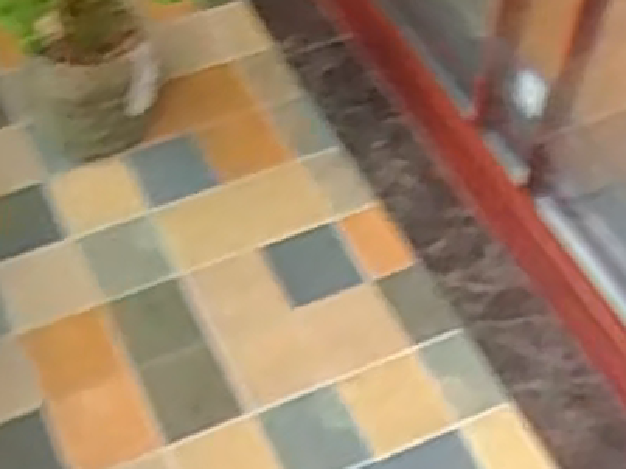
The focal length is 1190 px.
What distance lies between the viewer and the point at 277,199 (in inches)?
58.09

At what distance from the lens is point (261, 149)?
1.53m

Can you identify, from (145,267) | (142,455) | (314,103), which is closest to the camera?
(142,455)

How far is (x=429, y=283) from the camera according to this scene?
1.42 m

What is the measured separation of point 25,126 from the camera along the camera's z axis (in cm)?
150.8

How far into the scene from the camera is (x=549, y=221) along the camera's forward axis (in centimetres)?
143.7

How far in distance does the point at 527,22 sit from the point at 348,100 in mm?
262

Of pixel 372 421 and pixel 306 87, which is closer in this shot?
pixel 372 421

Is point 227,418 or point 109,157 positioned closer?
point 227,418

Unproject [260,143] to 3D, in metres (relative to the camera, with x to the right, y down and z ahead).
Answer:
(-0.068, -0.118, 1.536)

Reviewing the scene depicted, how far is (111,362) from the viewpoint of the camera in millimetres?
1321

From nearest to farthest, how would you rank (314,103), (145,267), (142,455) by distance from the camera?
(142,455) < (145,267) < (314,103)

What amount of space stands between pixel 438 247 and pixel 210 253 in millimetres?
274

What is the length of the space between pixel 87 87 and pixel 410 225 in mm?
424

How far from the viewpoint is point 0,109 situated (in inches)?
60.17

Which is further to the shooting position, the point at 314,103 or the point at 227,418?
the point at 314,103

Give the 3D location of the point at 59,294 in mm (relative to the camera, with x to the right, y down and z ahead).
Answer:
(-294, 70, 1374)

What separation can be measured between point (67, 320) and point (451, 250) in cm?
46.0

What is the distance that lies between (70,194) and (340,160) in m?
0.34

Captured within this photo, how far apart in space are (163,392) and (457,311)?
354mm

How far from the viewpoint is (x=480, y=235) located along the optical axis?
1460 millimetres

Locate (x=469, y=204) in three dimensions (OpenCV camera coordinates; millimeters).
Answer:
(195, -39, 1502)

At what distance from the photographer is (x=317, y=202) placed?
1.48 m
